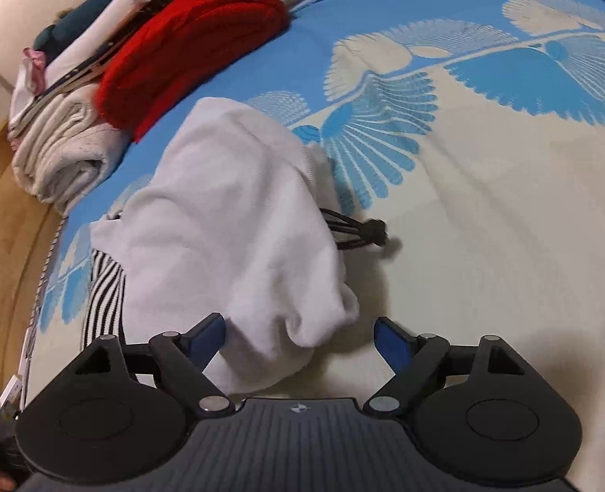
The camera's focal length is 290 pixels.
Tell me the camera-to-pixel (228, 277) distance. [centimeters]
13.4cm
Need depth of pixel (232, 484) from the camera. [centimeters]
3.4cm
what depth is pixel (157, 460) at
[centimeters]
3.6cm
